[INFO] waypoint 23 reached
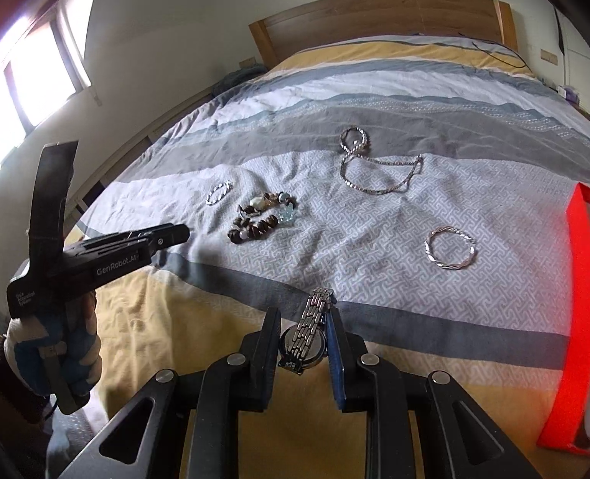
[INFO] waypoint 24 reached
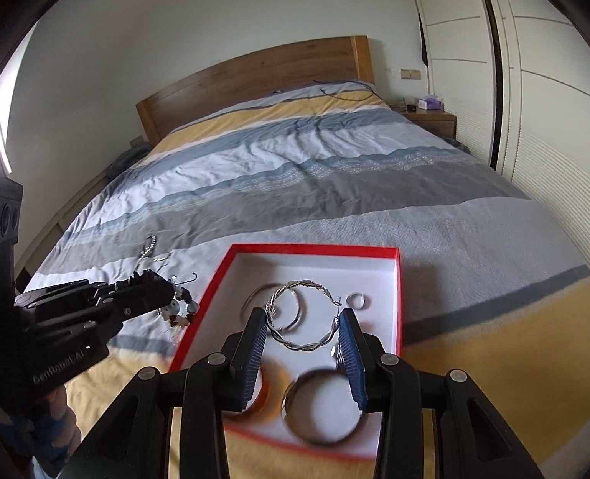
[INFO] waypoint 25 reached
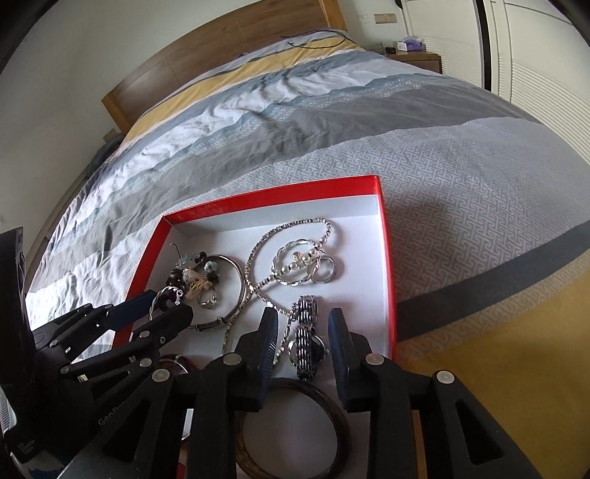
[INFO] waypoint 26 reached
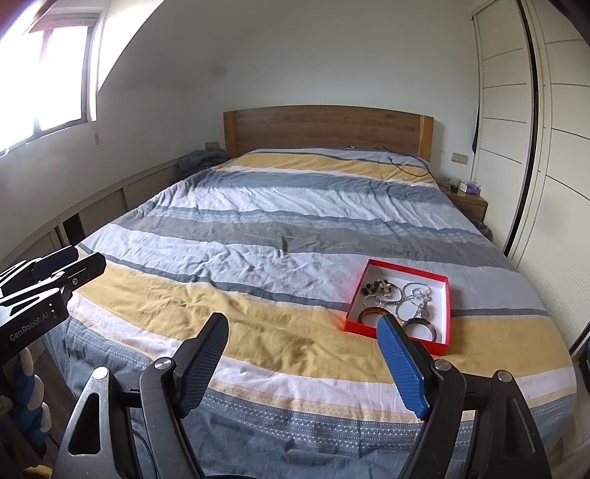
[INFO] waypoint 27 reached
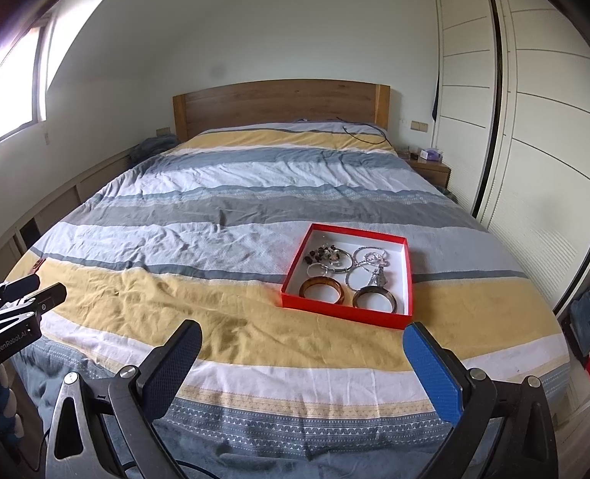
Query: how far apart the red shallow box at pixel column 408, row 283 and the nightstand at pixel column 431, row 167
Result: 1624 mm
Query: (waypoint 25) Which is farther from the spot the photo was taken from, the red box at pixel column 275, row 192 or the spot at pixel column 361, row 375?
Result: the red box at pixel column 275, row 192
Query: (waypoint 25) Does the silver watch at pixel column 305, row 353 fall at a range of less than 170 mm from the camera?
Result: yes
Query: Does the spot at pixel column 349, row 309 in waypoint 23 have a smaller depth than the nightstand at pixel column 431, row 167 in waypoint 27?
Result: yes
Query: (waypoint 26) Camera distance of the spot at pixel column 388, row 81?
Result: 1553 mm
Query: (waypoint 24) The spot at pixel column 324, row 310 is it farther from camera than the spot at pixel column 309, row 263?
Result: no
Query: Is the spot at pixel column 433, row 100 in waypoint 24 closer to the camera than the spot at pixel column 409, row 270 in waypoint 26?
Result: no
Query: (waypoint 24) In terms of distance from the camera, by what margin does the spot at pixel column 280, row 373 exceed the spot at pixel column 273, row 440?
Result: 52 mm
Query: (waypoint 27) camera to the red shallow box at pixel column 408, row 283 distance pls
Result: 362 mm
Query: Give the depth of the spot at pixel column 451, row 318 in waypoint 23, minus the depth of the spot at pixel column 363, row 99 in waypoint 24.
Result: -990 mm
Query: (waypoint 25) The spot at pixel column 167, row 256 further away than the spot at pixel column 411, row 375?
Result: yes
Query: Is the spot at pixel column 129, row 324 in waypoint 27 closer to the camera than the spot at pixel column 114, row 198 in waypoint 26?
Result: yes
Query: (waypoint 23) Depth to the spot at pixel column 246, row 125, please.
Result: 498 mm
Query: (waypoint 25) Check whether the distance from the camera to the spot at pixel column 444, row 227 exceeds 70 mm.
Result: yes
